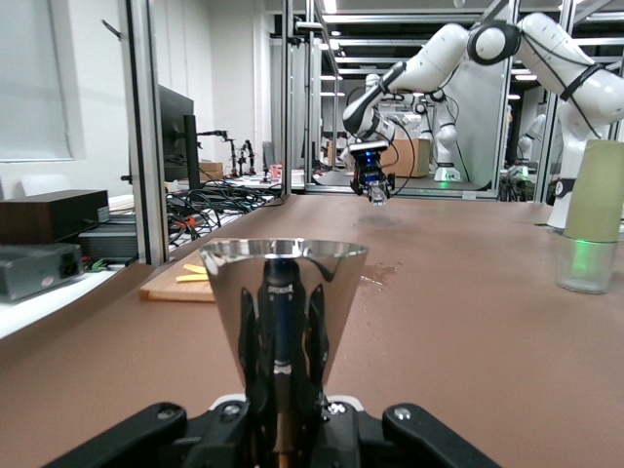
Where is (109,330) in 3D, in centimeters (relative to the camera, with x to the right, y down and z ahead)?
(-24.3, 10.9, 44.4)

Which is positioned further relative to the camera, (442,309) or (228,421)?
(442,309)

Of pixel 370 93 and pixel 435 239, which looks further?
pixel 370 93

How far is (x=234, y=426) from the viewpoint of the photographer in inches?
4.22

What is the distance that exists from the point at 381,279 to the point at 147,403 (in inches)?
16.35

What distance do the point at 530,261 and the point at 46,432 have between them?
804 millimetres

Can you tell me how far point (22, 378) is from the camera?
34.8cm

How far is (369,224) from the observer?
3.659 feet

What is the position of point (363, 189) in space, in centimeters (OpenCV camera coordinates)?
(14.2, -14.4, 111.7)

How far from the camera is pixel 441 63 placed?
1040mm

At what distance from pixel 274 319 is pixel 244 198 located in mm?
1466

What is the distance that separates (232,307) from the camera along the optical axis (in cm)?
10.5

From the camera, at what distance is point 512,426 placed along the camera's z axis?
11.71 inches

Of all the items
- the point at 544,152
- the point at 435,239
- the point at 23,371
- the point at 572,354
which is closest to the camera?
the point at 23,371

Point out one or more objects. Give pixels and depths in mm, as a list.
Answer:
- cup (285, 292): 100 mm

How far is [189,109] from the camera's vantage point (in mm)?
1431

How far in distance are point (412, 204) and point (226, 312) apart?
1.581 meters

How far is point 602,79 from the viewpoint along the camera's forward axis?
869 mm
